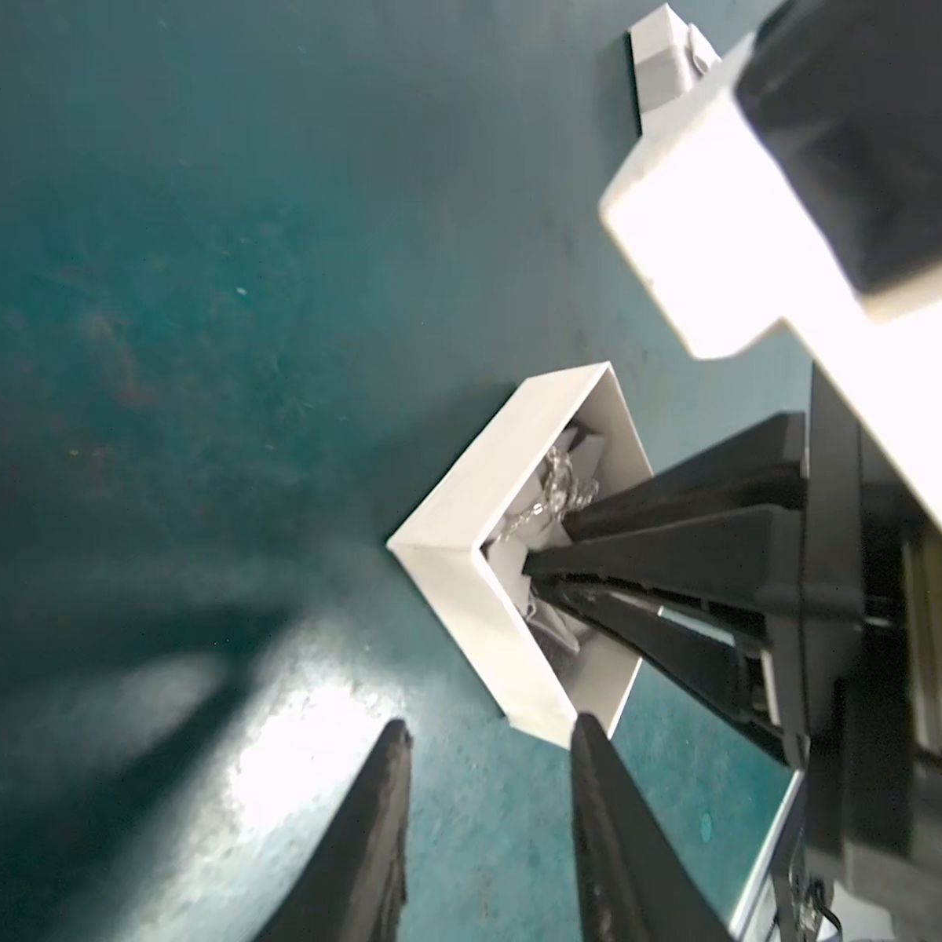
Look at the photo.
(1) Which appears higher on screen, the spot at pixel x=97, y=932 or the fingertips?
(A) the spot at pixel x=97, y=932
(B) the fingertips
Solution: B
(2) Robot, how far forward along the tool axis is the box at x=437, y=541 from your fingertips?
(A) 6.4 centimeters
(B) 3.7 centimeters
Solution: B
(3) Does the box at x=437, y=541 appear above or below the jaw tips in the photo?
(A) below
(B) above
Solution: B
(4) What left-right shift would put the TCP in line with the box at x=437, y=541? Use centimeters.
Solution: 1.2 centimeters to the left
